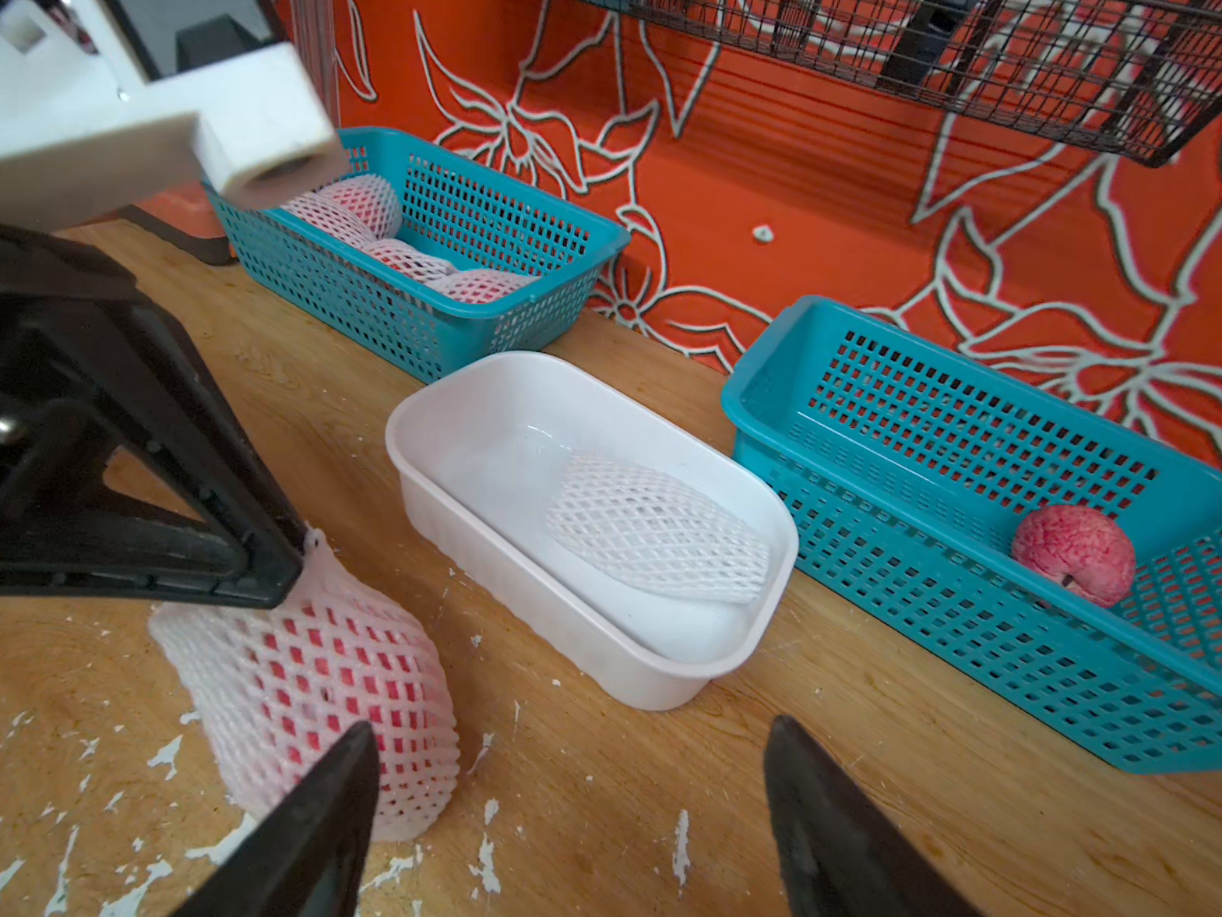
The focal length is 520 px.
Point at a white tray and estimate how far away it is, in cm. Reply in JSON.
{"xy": [484, 435], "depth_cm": 41.2}
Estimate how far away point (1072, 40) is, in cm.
36.3
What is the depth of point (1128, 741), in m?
0.304
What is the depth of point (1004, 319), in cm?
46.5
